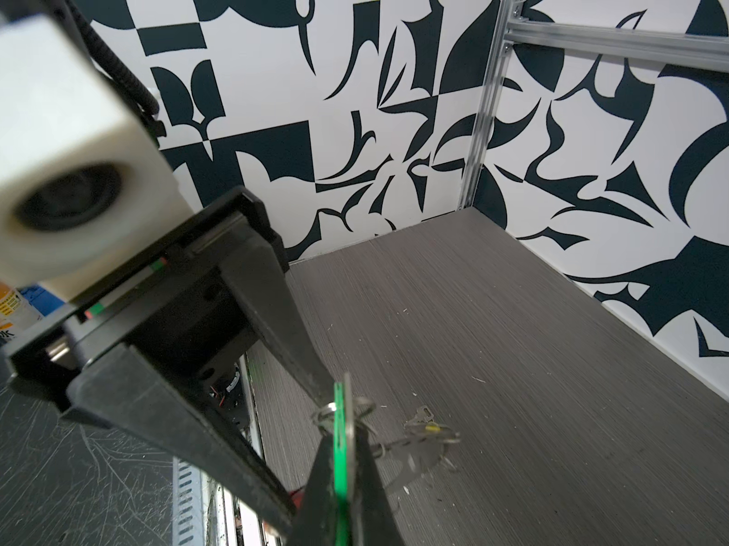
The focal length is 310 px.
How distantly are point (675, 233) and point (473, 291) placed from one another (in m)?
0.34

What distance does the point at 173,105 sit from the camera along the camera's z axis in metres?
0.54

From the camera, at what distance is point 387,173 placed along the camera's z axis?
82.9cm

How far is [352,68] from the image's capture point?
0.64 m

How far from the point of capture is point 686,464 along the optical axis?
0.47 m

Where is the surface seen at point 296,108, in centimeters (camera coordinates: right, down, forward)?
(-14.5, -32.2, 63.6)

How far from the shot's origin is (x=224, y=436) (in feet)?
0.32

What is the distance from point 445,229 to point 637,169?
39.3 cm

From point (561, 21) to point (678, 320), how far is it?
0.57m

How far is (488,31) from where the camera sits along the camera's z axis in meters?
0.73

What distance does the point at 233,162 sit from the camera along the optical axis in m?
0.64

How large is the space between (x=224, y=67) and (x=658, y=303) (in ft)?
2.96

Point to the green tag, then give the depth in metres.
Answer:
(341,449), 0.072 metres

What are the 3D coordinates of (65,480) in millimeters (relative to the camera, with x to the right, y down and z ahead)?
(-446, 291, 420)

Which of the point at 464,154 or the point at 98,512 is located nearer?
the point at 98,512

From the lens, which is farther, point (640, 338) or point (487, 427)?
point (640, 338)

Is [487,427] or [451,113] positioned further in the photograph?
[451,113]

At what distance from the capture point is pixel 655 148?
1.846 ft

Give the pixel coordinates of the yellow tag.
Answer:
(432, 428)
